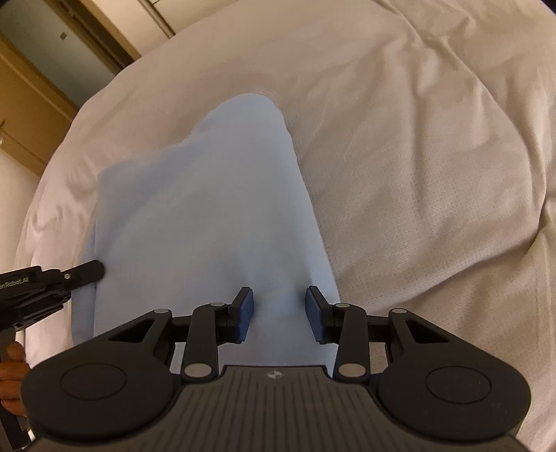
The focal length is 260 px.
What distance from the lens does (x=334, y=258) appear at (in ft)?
0.53

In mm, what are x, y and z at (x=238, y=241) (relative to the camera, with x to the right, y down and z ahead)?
(-23, 2, 147)

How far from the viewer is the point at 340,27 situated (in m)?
0.27

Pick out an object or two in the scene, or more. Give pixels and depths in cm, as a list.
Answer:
- bed [417, 156]: 15.8 cm
- blue garment [209, 216]: 15.9 cm

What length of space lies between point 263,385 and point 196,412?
1.7 centimetres

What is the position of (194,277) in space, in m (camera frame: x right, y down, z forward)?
(-0.051, 0.025, 0.152)

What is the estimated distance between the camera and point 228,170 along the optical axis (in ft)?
0.54

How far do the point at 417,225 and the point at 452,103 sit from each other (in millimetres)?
119

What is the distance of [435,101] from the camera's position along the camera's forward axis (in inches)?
6.43

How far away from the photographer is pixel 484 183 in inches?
5.10

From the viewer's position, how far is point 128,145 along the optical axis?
12.57 inches

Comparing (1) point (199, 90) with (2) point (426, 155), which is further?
(1) point (199, 90)

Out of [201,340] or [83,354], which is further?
[201,340]

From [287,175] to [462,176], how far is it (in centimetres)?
12.0

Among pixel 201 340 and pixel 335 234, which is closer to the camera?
pixel 201 340

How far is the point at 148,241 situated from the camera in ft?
0.56

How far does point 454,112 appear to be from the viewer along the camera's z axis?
0.500 ft

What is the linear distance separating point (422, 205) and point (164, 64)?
638mm
